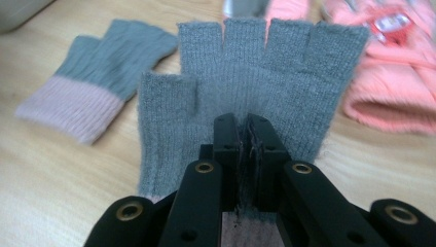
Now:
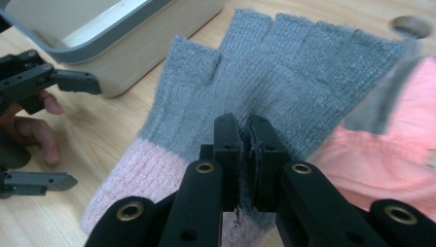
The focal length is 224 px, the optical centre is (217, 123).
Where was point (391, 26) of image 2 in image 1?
out of view
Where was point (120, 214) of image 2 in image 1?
on the gripper
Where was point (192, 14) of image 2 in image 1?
out of view
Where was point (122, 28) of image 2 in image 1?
out of view
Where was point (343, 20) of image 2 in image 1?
out of view
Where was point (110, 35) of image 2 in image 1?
out of view
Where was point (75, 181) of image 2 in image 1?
out of view
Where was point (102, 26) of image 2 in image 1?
out of view
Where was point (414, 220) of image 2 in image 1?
on the gripper
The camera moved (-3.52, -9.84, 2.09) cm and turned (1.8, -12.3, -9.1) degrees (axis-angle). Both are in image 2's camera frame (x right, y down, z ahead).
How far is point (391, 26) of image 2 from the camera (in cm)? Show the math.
In image 1: out of view, so can't triangulate
Depth by eye ≈ 31.6 cm
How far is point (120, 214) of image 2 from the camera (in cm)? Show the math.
In image 1: it moves with the camera, so can't triangulate
Depth by eye ≈ 5.4 cm
